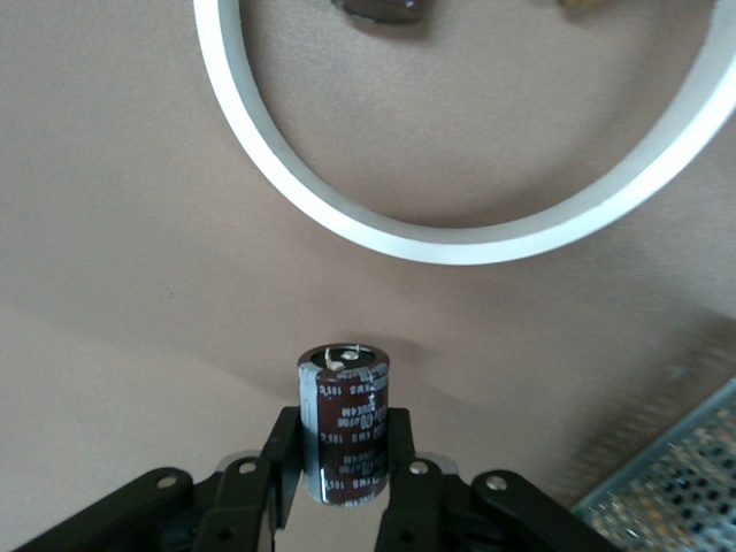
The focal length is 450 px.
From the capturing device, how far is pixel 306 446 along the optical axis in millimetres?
147

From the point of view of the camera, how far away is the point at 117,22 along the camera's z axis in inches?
6.15

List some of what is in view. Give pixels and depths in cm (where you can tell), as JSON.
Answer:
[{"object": "dark brown capacitor", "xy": [343, 420], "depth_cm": 14.0}, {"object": "white ring", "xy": [460, 235]}]

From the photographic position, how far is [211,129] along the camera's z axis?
16.4 centimetres

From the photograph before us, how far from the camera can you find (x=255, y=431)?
20.2cm

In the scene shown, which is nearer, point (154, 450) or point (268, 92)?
point (268, 92)

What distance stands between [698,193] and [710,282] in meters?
0.033

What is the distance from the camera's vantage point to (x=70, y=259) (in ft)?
0.613

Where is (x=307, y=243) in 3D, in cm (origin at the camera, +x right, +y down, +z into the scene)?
(-2.5, -1.5, 17.2)

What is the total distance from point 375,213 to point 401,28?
0.062 metres

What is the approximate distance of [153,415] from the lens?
206 millimetres

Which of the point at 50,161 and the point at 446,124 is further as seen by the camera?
the point at 50,161

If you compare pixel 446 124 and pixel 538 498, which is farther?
pixel 446 124

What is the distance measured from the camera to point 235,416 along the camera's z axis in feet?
0.658

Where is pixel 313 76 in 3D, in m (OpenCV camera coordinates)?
(-0.020, -0.071, 0.154)

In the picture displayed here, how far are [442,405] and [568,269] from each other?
0.244ft

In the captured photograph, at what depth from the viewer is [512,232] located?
147 mm

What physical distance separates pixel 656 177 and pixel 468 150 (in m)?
0.058
